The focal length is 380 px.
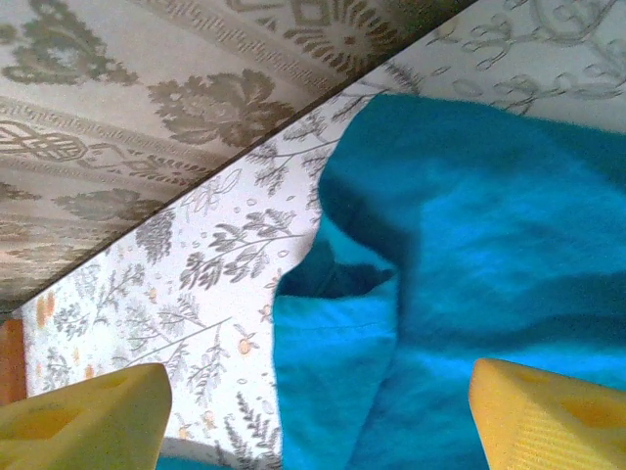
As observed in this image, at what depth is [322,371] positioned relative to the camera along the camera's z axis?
0.483ft

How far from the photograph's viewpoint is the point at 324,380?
147 millimetres

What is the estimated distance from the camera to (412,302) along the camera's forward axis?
137mm

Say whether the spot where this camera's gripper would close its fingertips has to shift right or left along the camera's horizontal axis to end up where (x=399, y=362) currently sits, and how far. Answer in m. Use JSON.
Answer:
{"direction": "right", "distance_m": 0.029}

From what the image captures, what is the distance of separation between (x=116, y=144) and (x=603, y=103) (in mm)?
209

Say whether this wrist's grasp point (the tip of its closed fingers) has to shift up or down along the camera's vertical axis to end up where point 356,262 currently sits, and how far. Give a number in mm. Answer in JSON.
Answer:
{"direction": "up", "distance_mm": 25}

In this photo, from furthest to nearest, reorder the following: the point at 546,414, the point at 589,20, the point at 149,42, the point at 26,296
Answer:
the point at 26,296 > the point at 149,42 > the point at 589,20 > the point at 546,414

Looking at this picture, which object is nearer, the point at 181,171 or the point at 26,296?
the point at 181,171

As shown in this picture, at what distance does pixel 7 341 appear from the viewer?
50.3 cm

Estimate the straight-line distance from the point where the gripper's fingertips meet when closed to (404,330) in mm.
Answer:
54

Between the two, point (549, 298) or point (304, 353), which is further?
point (304, 353)

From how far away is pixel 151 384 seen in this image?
0.278 feet

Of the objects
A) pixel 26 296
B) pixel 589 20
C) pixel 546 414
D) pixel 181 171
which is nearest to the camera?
pixel 546 414

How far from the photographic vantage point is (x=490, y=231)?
0.401 feet

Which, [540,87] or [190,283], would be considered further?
[190,283]

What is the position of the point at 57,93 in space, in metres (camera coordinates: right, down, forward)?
(-0.107, -0.058, 0.156)

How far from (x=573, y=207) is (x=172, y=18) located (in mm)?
142

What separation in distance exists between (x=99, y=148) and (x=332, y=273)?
0.142 meters

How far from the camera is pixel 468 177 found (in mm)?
123

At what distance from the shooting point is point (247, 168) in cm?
20.9

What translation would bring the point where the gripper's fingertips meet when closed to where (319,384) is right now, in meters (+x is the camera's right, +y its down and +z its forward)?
(0.000, 0.022, 0.055)

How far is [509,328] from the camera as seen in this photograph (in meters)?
0.118

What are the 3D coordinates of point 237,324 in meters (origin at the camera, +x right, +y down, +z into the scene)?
(-0.043, 0.049, 0.209)

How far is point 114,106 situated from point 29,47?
0.131 ft

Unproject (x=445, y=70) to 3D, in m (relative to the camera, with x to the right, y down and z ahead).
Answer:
(0.047, -0.059, 0.137)

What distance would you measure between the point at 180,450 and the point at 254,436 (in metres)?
0.080

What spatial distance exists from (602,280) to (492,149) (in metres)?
0.049
